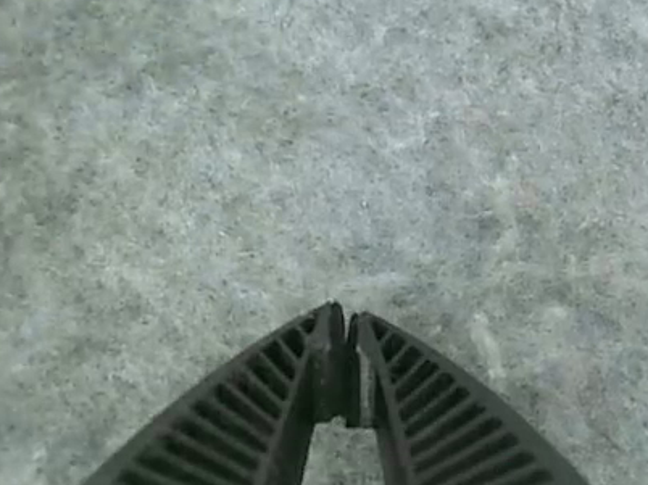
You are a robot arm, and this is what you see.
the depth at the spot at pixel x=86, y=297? ~17.0 centimeters.
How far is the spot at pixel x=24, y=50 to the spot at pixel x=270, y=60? ~6.0 centimeters.
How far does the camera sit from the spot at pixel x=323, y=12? ~20.3 centimeters.
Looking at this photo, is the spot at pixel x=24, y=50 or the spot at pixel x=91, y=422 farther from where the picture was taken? The spot at pixel x=24, y=50.
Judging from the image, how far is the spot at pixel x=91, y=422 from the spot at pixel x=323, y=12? ~12.1 centimeters.
